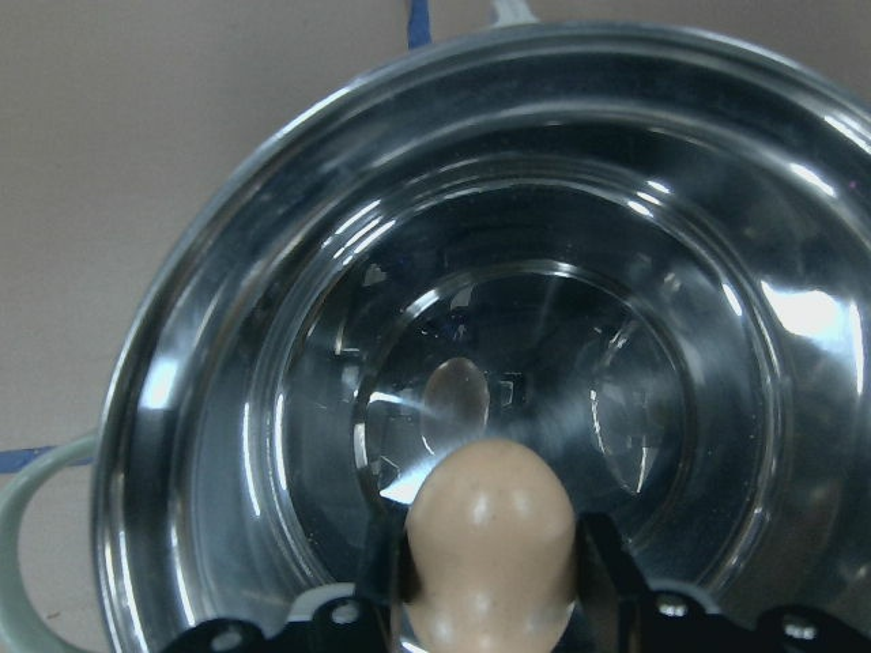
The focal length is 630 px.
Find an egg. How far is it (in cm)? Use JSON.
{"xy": [491, 516], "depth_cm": 13.4}
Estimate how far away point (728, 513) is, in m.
0.227
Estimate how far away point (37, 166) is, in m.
0.261
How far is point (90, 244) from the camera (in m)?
0.265
